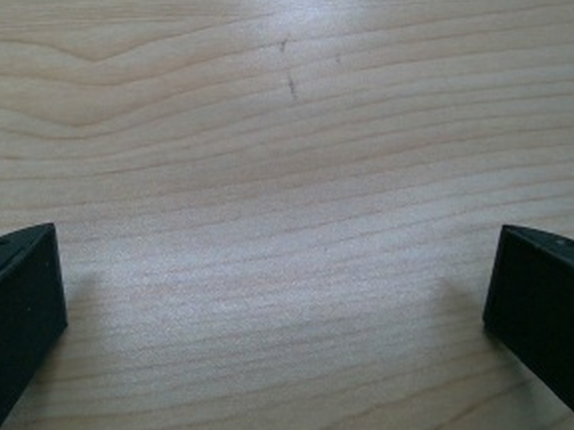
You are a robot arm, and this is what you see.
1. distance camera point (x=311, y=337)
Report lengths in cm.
9.6
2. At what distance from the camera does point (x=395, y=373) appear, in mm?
95
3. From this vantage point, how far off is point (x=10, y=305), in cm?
6.2
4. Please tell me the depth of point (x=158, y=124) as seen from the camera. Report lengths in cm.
11.6
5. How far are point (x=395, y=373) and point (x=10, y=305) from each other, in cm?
7.6
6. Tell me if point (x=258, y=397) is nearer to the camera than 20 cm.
Yes.
